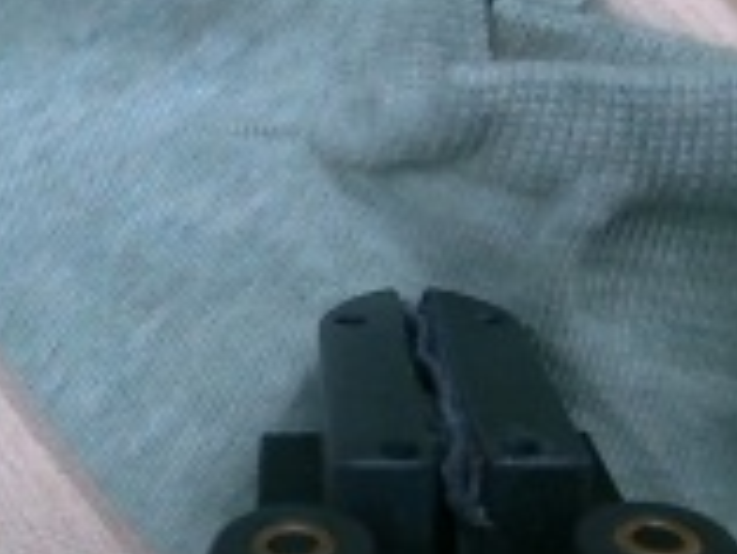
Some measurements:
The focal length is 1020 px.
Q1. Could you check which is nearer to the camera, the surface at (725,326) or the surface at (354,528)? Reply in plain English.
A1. In the comparison between the surface at (725,326) and the surface at (354,528), the closer to the camera is the surface at (354,528).

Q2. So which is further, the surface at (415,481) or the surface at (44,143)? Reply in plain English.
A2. Of the surface at (415,481) and the surface at (44,143), the one with the larger depth is the surface at (44,143).

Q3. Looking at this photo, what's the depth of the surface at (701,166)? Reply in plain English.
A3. From the lens, the surface at (701,166) is about 0.096 metres away.

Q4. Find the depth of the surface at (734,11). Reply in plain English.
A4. The surface at (734,11) has a depth from the camera of 0.125 metres.

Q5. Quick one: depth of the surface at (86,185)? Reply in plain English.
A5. From the lens, the surface at (86,185) is about 0.107 metres away.

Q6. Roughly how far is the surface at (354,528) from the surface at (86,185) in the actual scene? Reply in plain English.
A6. From the surface at (354,528) to the surface at (86,185) it is 0.057 metres.

